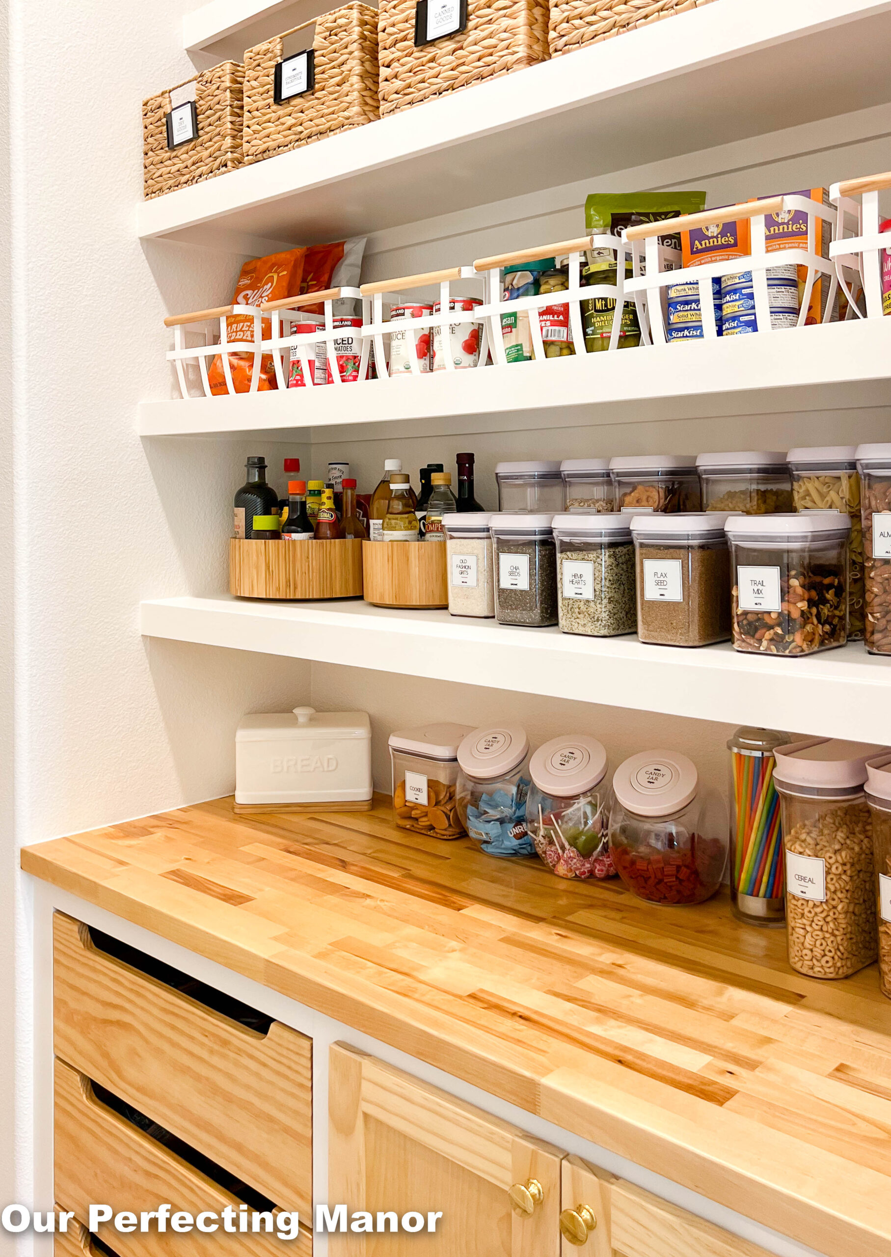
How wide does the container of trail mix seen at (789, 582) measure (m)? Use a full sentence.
The container of trail mix seen at (789, 582) measures 0.12 metres across.

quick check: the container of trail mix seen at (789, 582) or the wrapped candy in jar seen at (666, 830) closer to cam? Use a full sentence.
For the container of trail mix seen at (789, 582) versus the wrapped candy in jar seen at (666, 830), closer to the camera is the container of trail mix.

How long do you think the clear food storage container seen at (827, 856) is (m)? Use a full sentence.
A ruler laid along the clear food storage container seen at (827, 856) would read about 0.26 metres.

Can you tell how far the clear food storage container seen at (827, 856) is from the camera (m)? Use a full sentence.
The clear food storage container seen at (827, 856) is at a depth of 1.66 metres.

